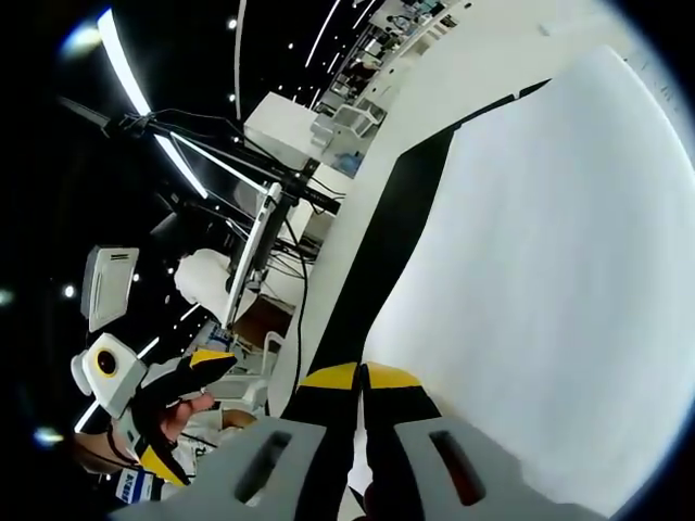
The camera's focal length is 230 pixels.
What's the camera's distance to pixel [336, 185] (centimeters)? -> approximately 178.7cm
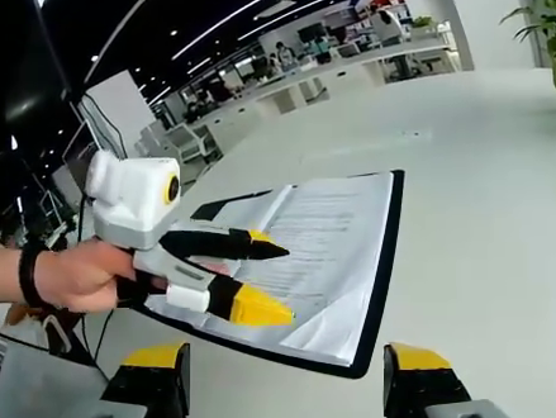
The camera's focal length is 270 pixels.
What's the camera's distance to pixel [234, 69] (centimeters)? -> approximately 493.7cm
